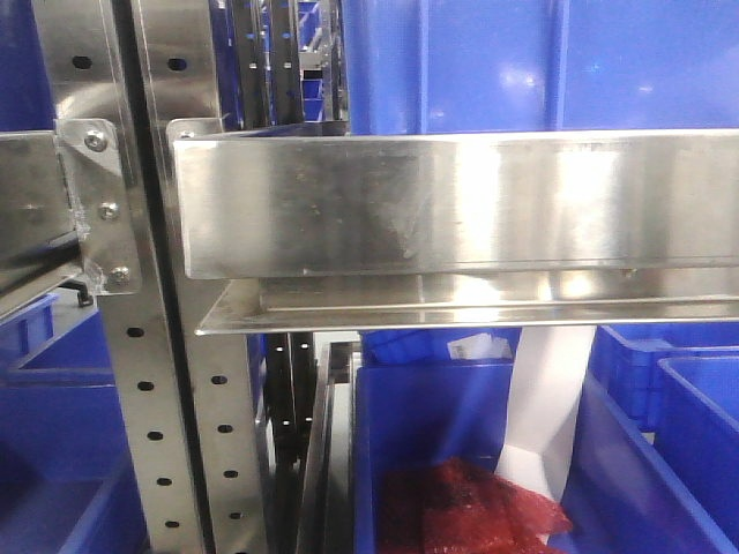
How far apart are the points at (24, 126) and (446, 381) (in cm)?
65.6
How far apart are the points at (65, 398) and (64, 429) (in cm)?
5.4
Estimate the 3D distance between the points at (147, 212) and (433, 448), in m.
0.675
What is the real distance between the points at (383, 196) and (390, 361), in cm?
68.5
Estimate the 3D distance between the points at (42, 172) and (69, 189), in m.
0.020
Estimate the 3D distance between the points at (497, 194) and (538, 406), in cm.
67.5
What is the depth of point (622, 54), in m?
0.282
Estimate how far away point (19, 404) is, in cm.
89.0
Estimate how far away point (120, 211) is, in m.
0.402
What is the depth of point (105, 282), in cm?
42.3
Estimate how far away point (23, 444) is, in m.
0.910
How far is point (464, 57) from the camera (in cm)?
27.9
